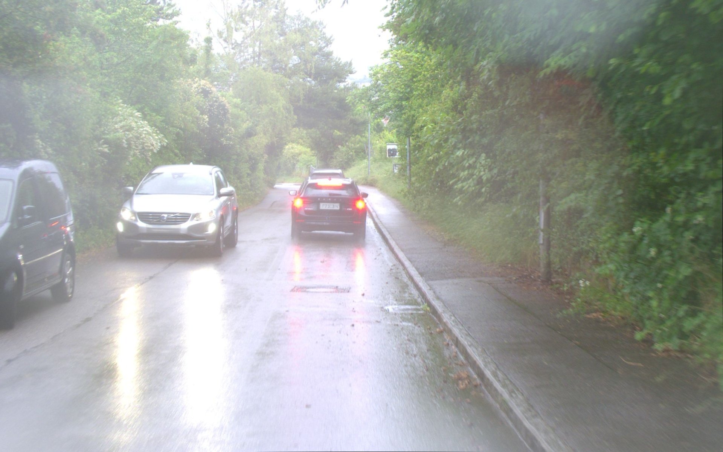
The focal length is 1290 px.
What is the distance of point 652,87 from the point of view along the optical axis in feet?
33.1

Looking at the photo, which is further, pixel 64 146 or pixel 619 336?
pixel 64 146

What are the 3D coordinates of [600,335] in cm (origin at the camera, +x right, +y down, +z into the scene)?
(221, 104, 1181)

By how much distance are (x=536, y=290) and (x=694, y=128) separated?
6.90m

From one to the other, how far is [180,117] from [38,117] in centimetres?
1188

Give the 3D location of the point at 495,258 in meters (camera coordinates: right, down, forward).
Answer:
(2.30, 0.63, 21.74)

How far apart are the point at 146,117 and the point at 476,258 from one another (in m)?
7.41

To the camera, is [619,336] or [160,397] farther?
[619,336]

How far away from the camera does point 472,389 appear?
973 centimetres

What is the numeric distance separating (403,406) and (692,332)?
2.71 metres

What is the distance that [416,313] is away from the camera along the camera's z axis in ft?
51.6

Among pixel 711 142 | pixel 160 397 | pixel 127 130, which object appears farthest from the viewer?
pixel 127 130

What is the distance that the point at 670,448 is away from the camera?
674cm

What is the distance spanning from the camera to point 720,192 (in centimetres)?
926

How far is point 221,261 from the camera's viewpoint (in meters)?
23.2

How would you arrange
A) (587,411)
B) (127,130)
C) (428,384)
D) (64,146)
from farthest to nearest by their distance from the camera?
(127,130) → (64,146) → (428,384) → (587,411)

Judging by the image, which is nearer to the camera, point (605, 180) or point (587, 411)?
point (587, 411)

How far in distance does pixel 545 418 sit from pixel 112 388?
3412 millimetres

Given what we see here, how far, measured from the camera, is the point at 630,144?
469 inches

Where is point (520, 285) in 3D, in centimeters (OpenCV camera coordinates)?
(216, 85, 1725)

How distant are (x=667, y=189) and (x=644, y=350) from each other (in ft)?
4.79

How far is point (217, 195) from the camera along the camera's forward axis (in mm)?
25013

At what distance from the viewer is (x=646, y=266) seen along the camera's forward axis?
10.9 metres
